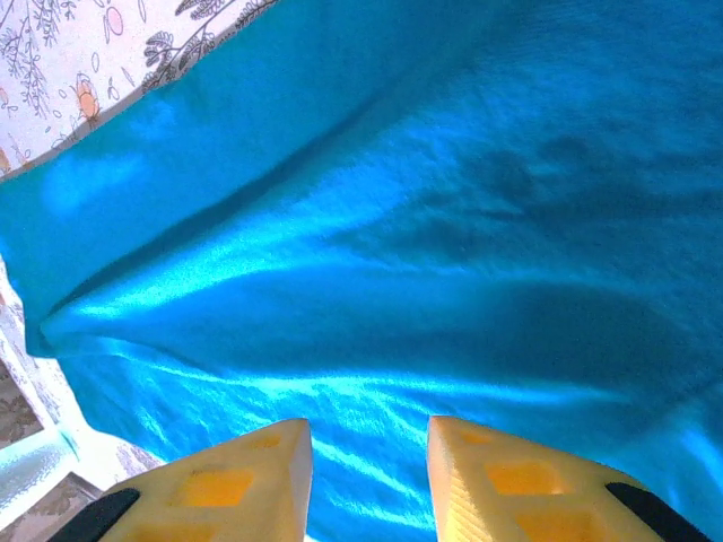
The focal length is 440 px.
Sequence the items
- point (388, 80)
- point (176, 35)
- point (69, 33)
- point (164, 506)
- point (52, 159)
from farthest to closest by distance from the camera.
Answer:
point (52, 159), point (69, 33), point (176, 35), point (388, 80), point (164, 506)

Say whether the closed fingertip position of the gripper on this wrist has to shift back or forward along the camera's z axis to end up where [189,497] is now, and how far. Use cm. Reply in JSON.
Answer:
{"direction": "back", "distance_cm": 2.6}

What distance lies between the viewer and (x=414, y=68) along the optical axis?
0.328ft

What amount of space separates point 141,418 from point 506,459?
0.296 meters

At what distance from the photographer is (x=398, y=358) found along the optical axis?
0.130 metres

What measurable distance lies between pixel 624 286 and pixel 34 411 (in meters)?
0.741

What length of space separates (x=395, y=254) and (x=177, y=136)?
0.095 m

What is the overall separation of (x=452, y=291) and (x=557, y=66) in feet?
0.184

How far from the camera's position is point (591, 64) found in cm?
8.1

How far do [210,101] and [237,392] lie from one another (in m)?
0.129

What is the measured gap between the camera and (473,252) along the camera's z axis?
10.6 cm

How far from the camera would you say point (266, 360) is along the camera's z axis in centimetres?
16.7

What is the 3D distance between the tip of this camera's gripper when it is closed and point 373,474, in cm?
9.0

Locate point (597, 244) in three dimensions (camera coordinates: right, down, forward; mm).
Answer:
(49, -6, 93)

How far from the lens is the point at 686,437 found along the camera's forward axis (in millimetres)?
94

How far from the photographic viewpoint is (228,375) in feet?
0.603

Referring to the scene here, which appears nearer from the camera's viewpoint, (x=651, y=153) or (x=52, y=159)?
(x=651, y=153)

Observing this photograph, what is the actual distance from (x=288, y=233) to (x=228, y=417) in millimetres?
130

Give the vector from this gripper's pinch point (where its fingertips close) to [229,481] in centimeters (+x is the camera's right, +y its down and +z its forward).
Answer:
(-2.3, -0.1, -2.1)

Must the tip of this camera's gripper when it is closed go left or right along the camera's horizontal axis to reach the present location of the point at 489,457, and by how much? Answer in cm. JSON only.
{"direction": "right", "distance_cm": 1.9}

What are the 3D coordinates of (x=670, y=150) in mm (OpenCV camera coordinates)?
(56, -22, 80)

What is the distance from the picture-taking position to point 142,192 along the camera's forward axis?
18.3 centimetres

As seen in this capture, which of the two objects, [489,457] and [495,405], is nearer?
[489,457]

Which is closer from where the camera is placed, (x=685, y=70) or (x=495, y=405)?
(x=685, y=70)

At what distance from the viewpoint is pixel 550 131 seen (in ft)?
0.296

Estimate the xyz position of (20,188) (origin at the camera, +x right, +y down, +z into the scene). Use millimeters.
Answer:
(-204, -49, 259)

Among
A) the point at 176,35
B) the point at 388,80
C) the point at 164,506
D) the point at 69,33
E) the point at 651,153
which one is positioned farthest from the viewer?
the point at 69,33
